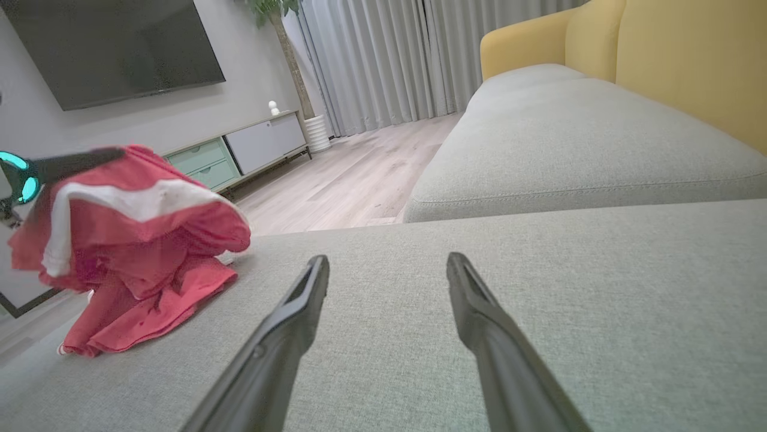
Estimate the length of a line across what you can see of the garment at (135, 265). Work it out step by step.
Physical span ≈ 18.4 cm
Edge pixels: (60, 174), (183, 322)
Span in the image = √((183 − 60)² + (322 − 174)²) = 192 px
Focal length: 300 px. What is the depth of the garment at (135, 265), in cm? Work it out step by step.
Distance from the camera = focal length × physical span / span in the image = 300 × 18.4 / 192 = 28.8 cm
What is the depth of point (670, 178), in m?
0.394
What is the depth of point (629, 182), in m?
0.413
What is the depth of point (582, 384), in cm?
14.7
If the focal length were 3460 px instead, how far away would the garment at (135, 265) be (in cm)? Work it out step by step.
Distance from the camera = focal length × physical span / span in the image = 3460 × 18.4 / 192 = 331.6 cm
